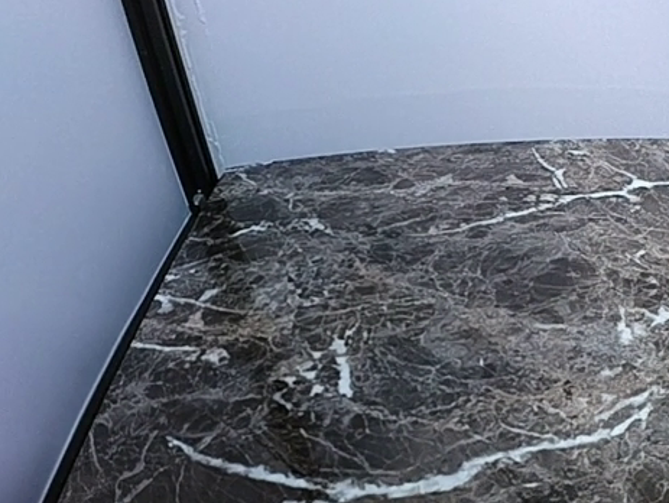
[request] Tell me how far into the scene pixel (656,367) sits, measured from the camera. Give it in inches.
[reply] 8.0 inches from the camera.
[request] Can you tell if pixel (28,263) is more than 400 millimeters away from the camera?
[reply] No.
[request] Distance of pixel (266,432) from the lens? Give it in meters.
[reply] 0.215 meters.
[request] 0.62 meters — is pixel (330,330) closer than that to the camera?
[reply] Yes.
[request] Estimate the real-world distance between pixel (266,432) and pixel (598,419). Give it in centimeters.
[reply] Close to 15.1 centimeters.
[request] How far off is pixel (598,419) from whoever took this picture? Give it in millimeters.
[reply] 189 millimeters or so.
